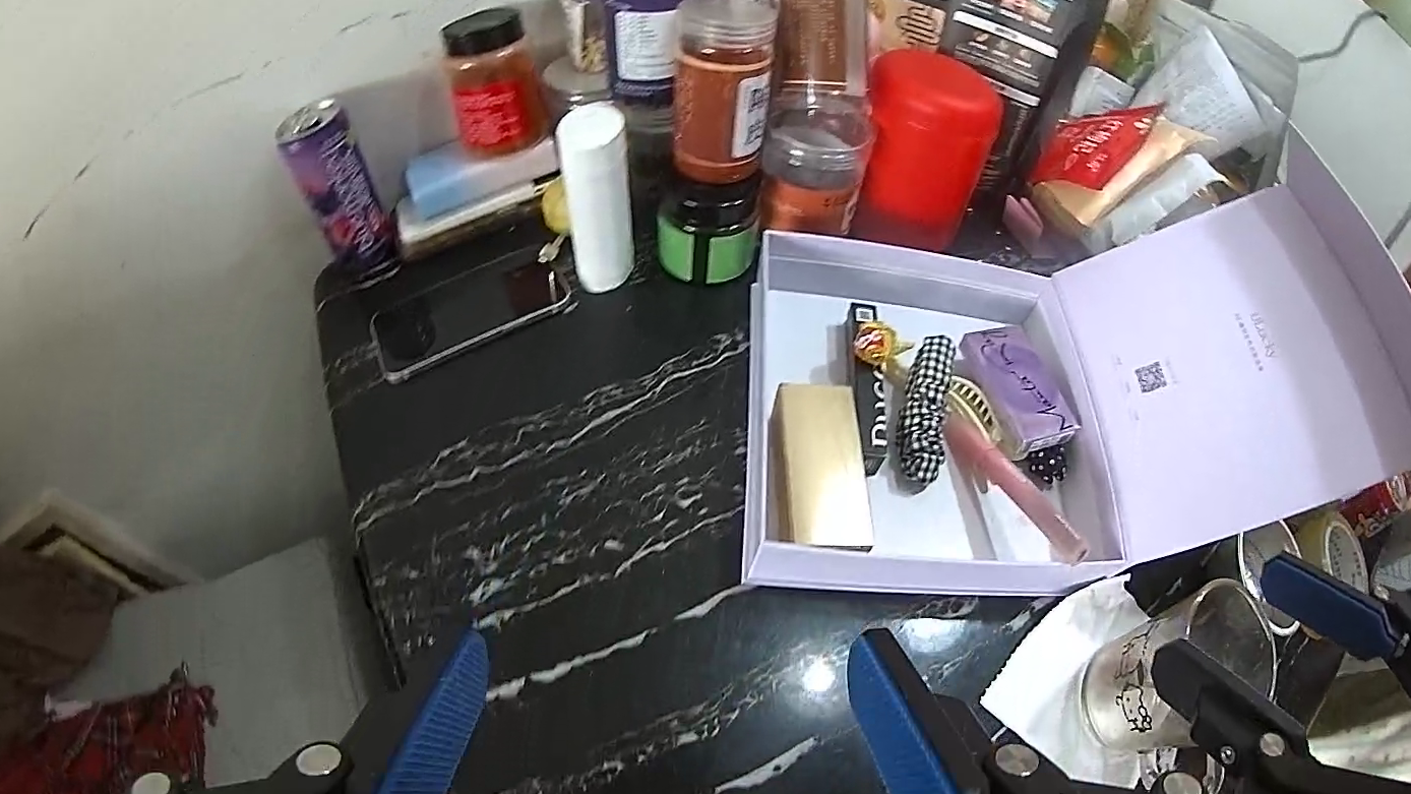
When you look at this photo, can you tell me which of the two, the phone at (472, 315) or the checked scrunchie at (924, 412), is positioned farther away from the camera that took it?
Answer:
The phone.
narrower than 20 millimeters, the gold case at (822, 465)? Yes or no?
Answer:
No.
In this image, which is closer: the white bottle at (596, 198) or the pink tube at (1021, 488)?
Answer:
The pink tube.
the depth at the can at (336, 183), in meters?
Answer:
0.378 meters.
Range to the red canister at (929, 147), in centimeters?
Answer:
36.2 centimeters.
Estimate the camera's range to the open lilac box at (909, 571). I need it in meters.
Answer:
0.300 meters.
